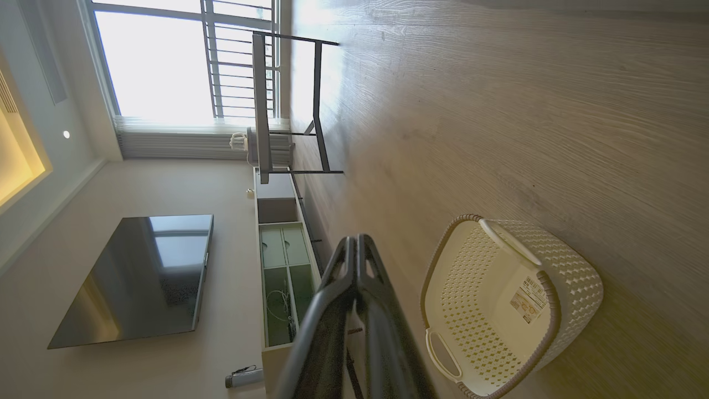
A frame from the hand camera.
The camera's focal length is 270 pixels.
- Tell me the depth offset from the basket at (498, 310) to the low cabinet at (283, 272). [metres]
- 1.11 m.
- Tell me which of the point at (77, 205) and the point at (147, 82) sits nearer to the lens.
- The point at (77, 205).
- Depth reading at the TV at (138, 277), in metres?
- 1.78 m.
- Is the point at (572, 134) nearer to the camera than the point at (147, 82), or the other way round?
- The point at (572, 134).
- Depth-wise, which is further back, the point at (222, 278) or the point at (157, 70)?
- The point at (157, 70).
